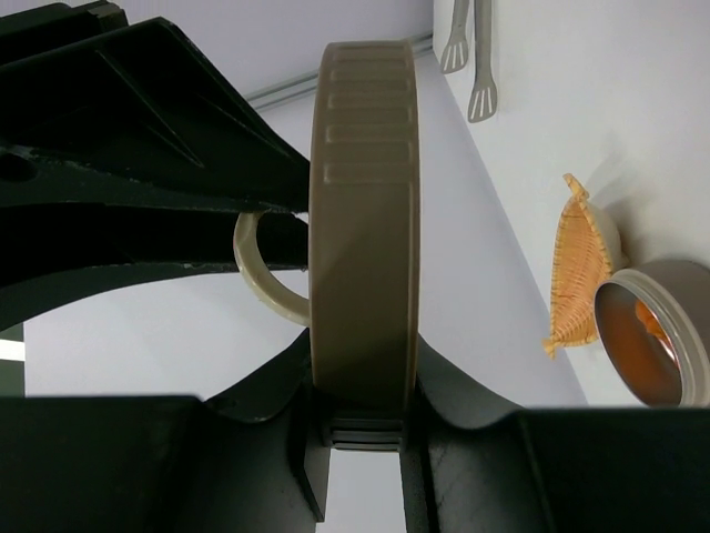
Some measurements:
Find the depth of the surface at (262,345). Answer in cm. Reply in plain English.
Roughly 73.7 centimetres.

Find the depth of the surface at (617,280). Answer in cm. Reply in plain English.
Roughly 33.1 centimetres.

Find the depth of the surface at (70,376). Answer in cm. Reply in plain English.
Roughly 76.5 centimetres.

